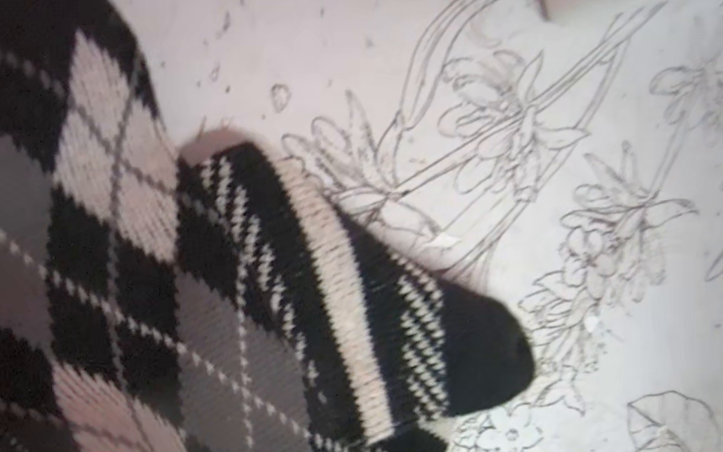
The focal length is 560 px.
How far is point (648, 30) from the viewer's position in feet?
0.726

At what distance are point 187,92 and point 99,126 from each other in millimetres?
33

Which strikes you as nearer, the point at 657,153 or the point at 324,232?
the point at 324,232

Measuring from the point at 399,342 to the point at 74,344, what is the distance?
0.082 meters

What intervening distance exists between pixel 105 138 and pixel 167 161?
1.6cm

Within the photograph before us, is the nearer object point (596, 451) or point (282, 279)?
point (282, 279)

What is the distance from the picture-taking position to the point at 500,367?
0.535 feet

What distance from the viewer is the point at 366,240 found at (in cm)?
14.7

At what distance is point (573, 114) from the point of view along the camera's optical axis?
0.205 meters

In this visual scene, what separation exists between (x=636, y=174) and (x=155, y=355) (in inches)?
6.69

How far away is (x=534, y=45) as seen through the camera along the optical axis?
0.654ft

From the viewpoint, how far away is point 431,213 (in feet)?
0.584

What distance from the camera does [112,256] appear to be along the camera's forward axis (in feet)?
0.362

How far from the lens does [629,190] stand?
21.4 cm

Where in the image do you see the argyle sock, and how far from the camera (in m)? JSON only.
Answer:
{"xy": [81, 351], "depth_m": 0.096}

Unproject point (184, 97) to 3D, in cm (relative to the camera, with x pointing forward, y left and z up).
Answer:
(14.5, 4.6, 3.1)

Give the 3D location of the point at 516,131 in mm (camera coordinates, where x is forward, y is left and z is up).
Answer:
(194, -43, 25)

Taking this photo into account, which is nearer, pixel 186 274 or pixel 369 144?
pixel 186 274
